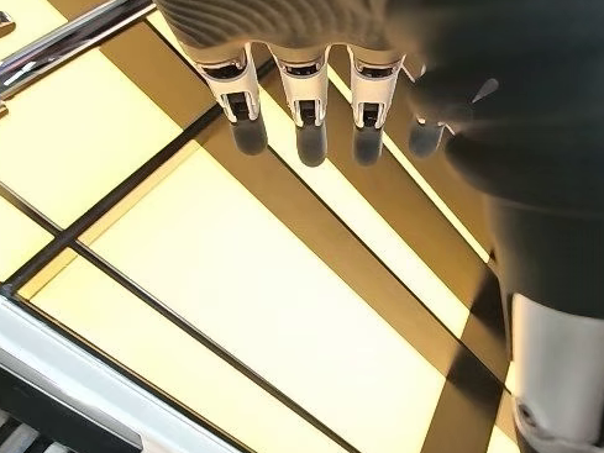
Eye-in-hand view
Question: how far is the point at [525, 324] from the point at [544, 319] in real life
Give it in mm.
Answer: 5 millimeters

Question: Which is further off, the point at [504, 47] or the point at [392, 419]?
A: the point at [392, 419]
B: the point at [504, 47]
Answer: A

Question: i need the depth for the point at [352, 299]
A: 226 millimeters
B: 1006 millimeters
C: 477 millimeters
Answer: B

